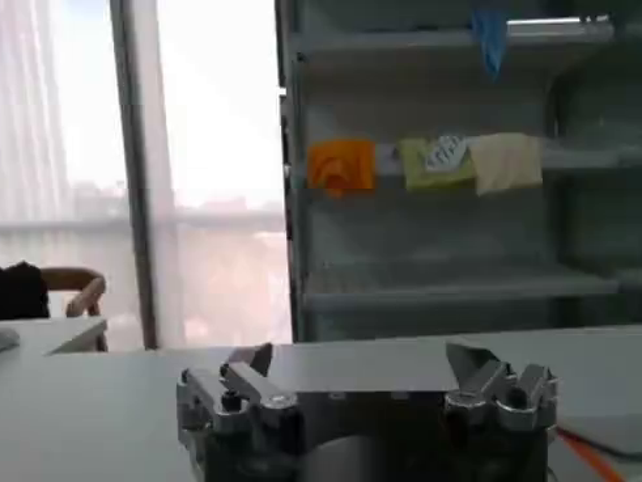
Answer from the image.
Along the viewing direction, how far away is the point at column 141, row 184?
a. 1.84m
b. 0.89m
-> a
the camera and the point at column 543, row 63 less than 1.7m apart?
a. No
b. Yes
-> b
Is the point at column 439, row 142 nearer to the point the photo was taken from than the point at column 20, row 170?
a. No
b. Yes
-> b
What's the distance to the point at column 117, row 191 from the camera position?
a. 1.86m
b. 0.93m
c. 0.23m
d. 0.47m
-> a
